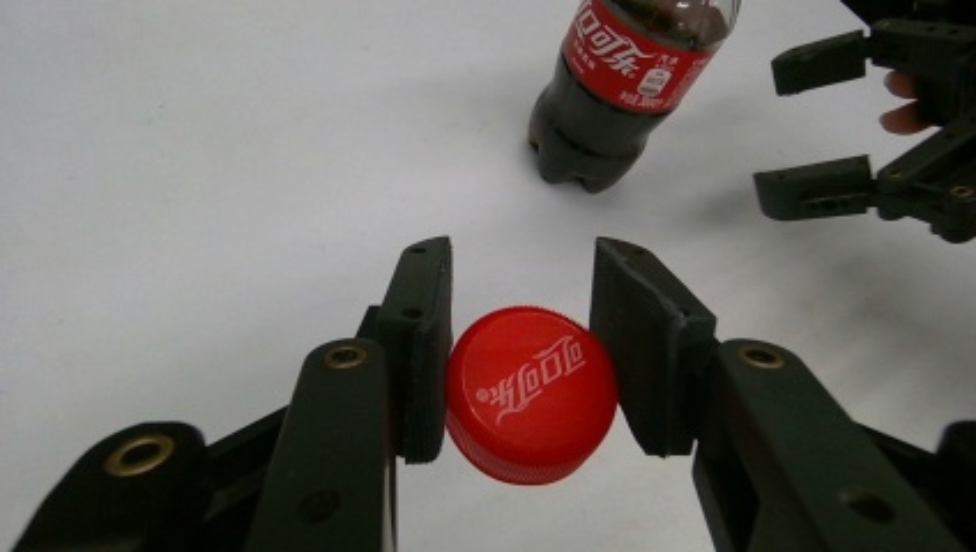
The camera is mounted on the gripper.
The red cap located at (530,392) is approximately 3.0 centimetres in width.
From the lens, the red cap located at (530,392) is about 8.8 centimetres away.
